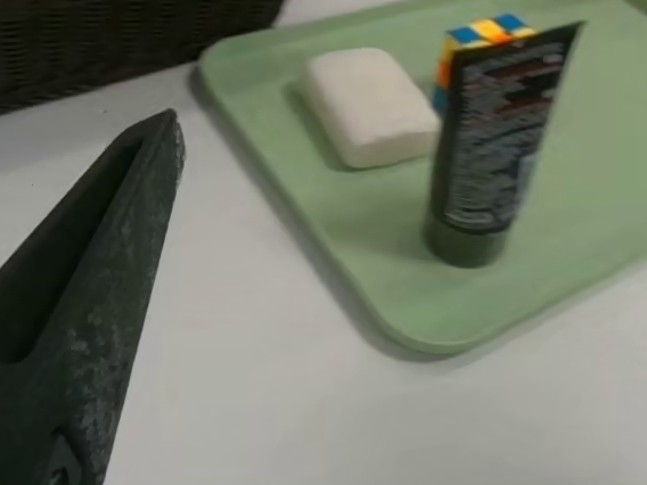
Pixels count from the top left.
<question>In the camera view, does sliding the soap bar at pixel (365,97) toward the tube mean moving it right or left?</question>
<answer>right</answer>
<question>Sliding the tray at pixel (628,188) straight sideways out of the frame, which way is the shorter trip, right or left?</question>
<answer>right</answer>
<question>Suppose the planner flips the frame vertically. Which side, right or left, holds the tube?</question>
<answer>right</answer>
